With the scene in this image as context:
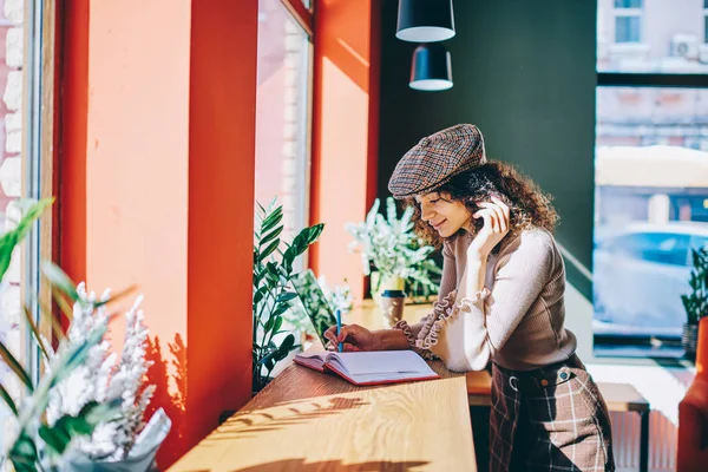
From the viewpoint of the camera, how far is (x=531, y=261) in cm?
167

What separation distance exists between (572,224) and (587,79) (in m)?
0.97

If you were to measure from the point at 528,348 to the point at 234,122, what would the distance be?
39.5 inches

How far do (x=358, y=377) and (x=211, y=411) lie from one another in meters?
0.40

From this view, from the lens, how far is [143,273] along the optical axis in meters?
1.38

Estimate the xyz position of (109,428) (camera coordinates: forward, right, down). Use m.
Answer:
(0.92, -0.35, 0.28)

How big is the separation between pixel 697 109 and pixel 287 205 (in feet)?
9.63

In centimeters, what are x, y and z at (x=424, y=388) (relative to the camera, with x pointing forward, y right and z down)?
(166, 18, 39)

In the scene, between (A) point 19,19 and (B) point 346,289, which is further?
(B) point 346,289

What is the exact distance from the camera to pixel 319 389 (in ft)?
5.43

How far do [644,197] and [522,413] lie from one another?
10.1 feet

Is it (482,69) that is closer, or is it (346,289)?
(346,289)

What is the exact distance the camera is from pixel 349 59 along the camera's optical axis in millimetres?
3889

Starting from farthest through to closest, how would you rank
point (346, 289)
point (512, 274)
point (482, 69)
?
point (482, 69)
point (346, 289)
point (512, 274)

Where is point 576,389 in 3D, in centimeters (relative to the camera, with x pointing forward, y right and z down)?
(178, 62, 43)

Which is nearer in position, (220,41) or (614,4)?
(220,41)

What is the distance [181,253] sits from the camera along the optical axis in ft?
4.49

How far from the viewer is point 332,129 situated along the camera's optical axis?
393cm

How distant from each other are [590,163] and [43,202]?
402 centimetres

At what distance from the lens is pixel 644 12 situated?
4.37 metres

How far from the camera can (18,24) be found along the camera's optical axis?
135 cm

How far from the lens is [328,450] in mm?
1226

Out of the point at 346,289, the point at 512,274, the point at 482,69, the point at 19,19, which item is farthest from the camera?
the point at 482,69
